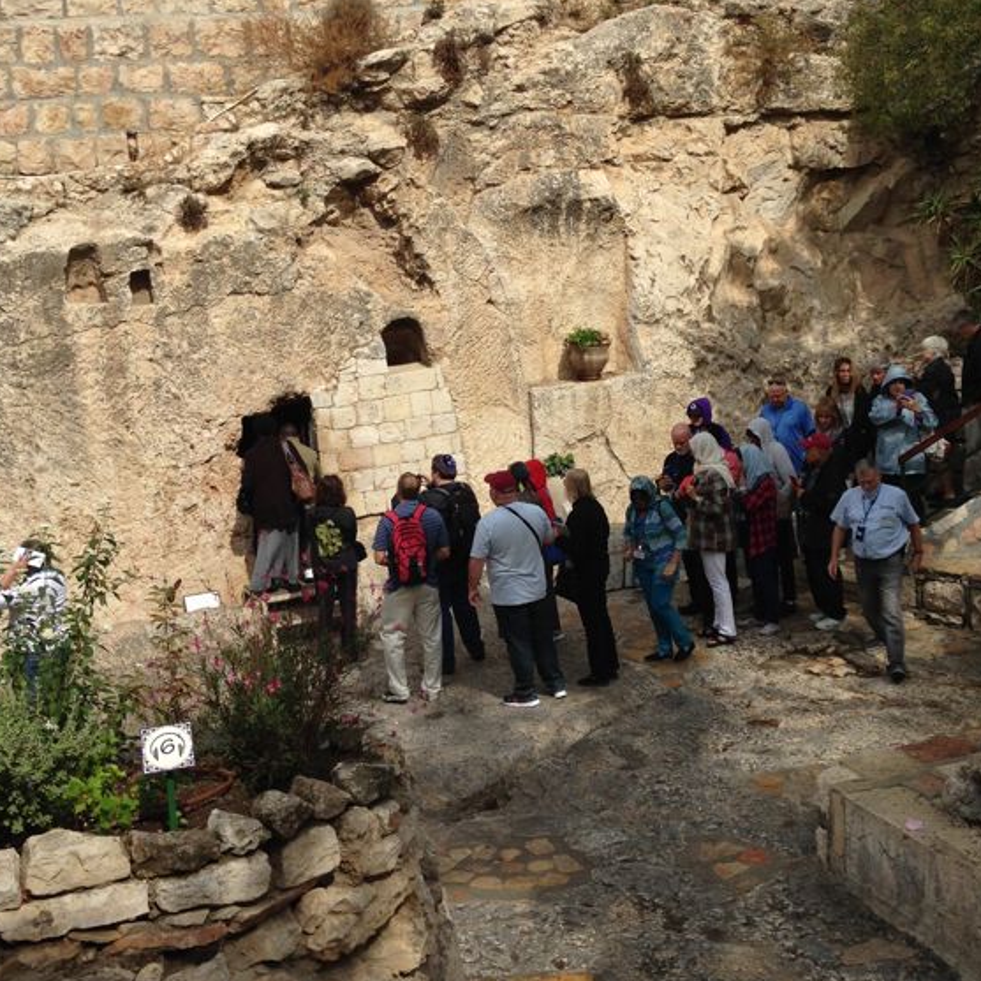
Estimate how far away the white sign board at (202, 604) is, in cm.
643.8
